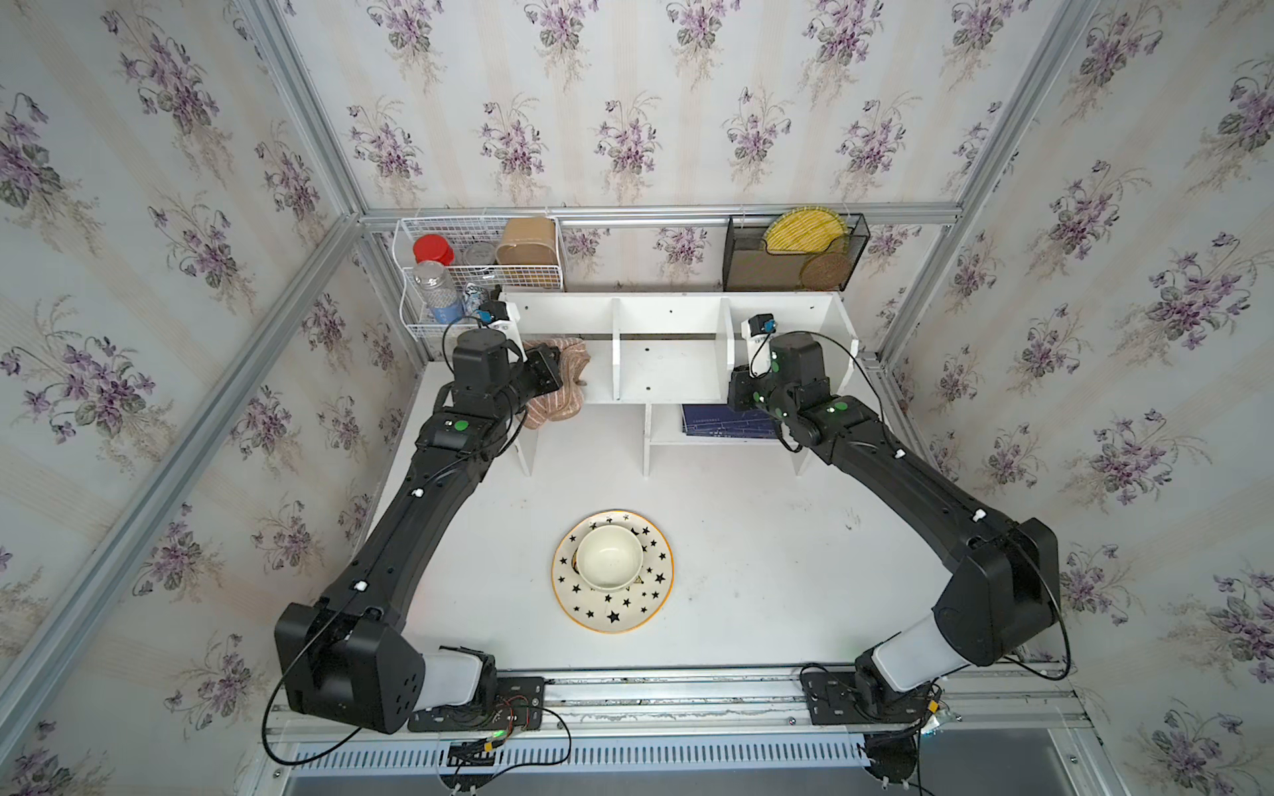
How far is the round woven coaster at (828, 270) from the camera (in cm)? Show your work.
Endpoints: (803, 270), (852, 270)
Real size ≈ 10.0 cm
Apparent size = 852 - 803 = 49 px
Focal length ≈ 480 px
Distance = focal length × real size / apparent size = 480 × 10.0 / 49 = 98.0 cm
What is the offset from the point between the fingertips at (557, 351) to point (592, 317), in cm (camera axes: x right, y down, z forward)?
4.7, -7.2, 9.6
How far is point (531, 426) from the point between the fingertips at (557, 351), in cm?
12.9
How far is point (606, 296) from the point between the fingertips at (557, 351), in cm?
13.4
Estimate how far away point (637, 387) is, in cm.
84.2
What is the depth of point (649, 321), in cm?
87.8
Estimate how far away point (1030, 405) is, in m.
0.870
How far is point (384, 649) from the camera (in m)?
0.393
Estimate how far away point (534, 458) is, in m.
1.034
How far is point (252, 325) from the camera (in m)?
0.722
